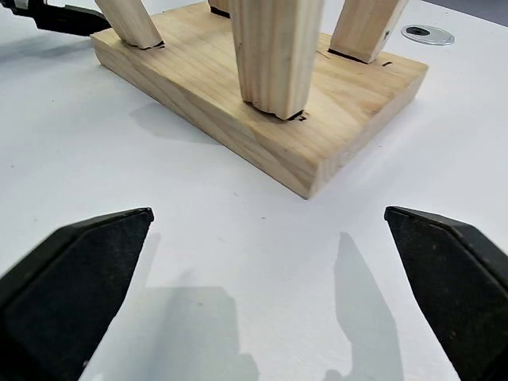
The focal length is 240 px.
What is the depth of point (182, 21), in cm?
23.5
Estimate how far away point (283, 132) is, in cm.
13.5
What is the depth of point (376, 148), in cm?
16.1
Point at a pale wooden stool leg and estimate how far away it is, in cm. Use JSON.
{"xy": [275, 32], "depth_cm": 10.8}
